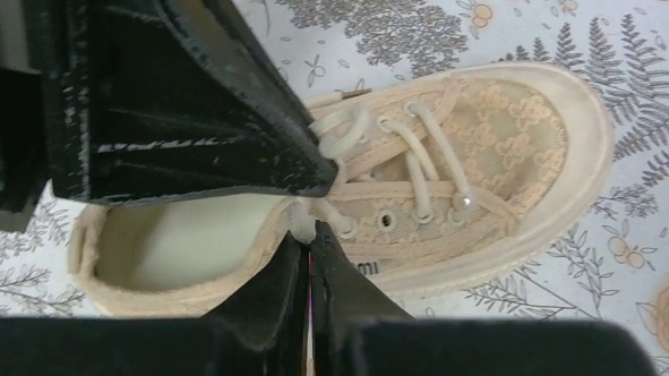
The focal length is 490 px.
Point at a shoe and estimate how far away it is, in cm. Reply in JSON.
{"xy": [469, 150], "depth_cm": 22.9}
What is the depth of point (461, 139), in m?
0.230
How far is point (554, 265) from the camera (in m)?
0.244
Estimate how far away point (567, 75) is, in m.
0.221
